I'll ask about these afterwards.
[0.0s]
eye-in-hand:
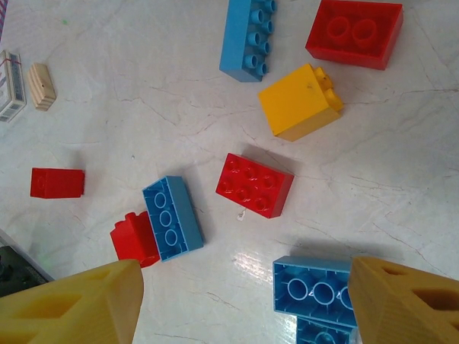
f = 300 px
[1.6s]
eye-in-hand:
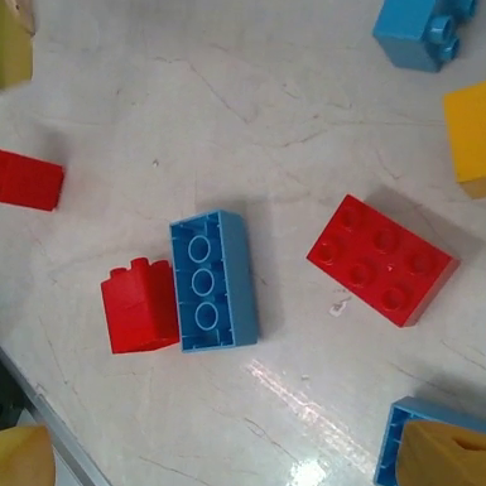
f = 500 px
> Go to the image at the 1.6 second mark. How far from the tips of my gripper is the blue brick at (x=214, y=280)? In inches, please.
about 6 in
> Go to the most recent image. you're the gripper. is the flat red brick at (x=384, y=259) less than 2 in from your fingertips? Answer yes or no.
no
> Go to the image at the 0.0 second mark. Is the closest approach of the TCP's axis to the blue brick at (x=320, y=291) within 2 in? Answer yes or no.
no
